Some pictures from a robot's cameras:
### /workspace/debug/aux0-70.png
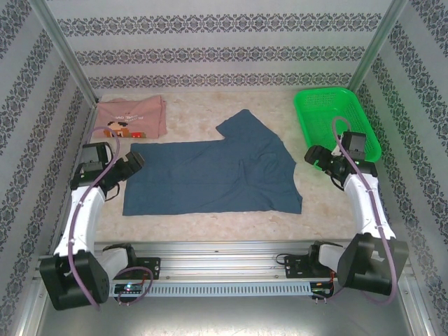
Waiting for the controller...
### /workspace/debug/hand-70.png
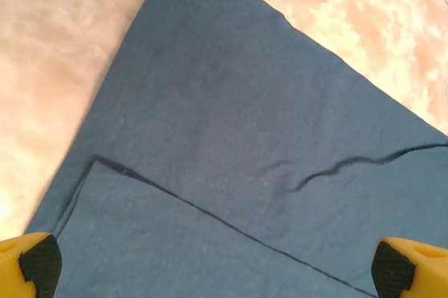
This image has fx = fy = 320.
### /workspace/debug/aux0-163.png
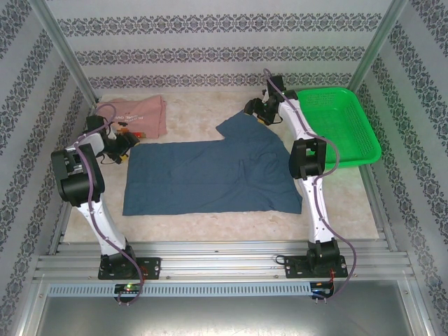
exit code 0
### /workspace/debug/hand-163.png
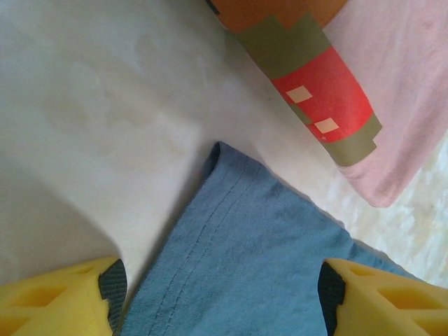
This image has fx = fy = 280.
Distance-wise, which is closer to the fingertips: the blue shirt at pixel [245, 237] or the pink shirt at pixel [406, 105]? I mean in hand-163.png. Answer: The blue shirt
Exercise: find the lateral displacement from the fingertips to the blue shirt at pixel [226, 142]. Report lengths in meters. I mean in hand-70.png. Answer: Right by 0.009 m
